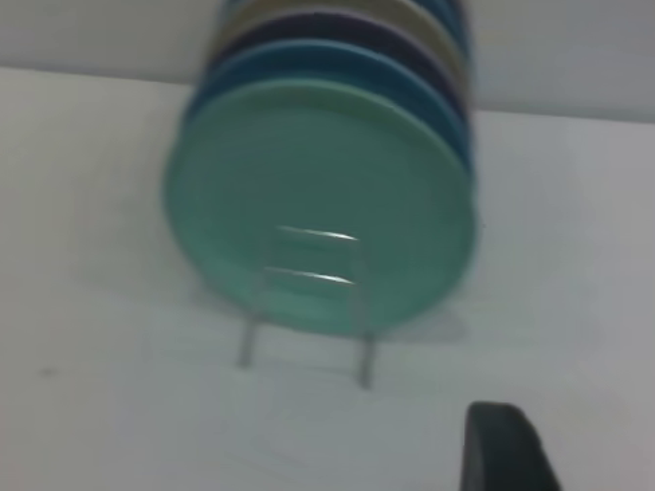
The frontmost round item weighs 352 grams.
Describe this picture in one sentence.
A row of round, plate-like items in green, blue, dark purple and tan stands upright behind a thin metal wire frame on a white surface, with a dark object poking in at the bottom edge.
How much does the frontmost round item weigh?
352 grams
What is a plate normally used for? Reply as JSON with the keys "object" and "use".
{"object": "plate", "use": "serving and eating food"}
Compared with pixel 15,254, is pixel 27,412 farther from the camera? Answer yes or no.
no
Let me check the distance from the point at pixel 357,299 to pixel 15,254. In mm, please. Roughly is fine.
approx. 272 millimetres
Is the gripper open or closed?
Can't tell from this view
